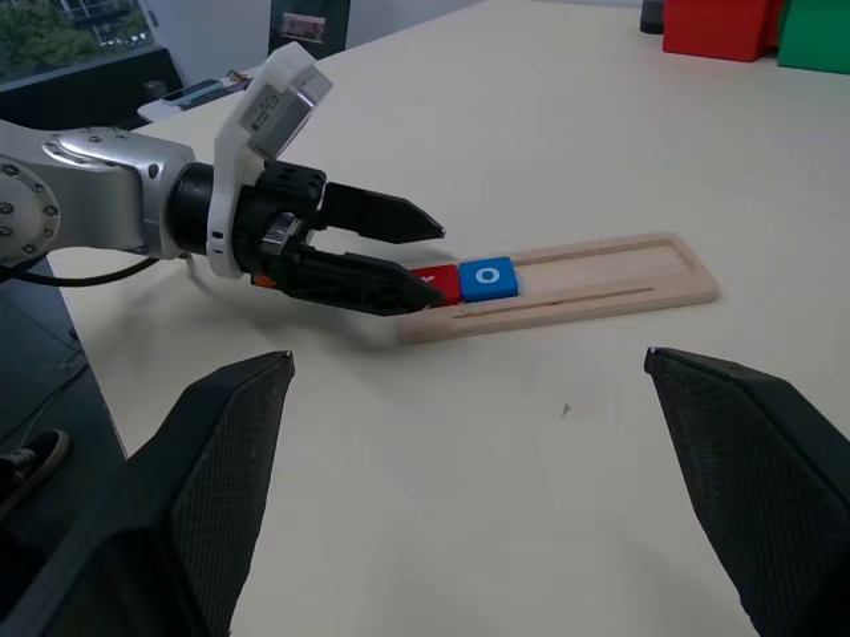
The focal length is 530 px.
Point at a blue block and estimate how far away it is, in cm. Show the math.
Position in the image: (488, 279)
Edges: (461, 283), (515, 275)
Span in pixels = √((515 − 461)² + (283 − 275)²) = 55 px
True span ≈ 3.0 cm
Depth = focal length × true span / span in pixels = 530 × 3.0 / 55 = 28.9 cm
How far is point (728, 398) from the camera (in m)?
0.077
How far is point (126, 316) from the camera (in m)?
0.333
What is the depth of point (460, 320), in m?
0.276
